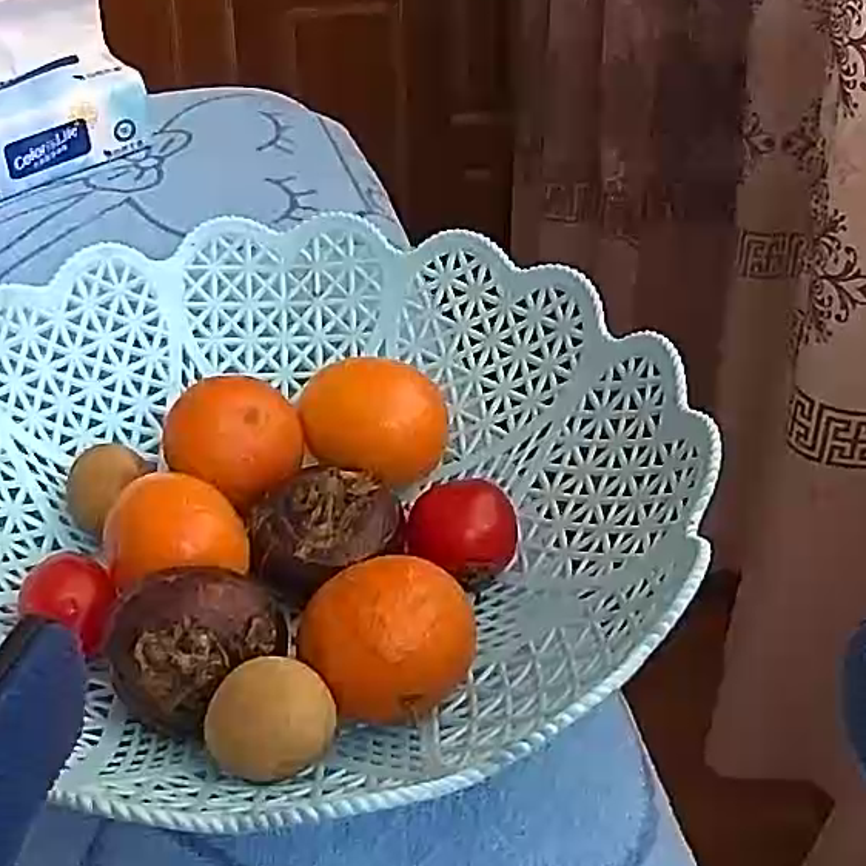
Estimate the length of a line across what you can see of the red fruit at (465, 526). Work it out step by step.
True size ≈ 2.8 cm
Endpoints: (417, 499), (514, 553)
Size in pixels = sqrt((514 - 417)^2 + (553 - 499)^2) = 111 px
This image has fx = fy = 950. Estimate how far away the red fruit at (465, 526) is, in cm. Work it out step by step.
Depth = focal length * true size / size in pixels = 950 * 2.8 / 111 = 24.0 cm
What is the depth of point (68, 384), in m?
0.27
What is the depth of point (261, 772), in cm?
17.5
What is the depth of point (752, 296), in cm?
92.8
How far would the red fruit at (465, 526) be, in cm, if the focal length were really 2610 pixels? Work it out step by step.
Depth = focal length * true size / size in pixels = 2610 * 2.8 / 111 = 65.8 cm
